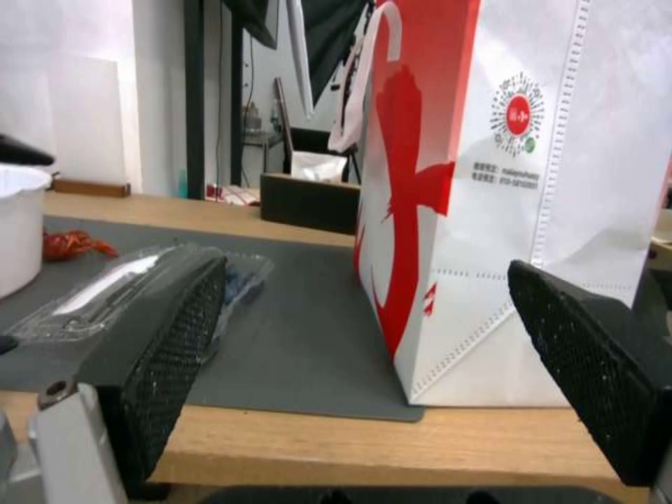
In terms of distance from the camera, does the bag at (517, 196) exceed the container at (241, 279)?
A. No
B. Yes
A. No
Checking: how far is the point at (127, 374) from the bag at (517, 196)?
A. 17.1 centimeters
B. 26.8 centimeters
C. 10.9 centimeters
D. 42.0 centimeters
B. 26.8 centimeters
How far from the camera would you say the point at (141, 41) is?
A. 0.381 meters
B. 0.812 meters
B. 0.812 meters
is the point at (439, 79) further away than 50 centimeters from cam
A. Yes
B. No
B. No
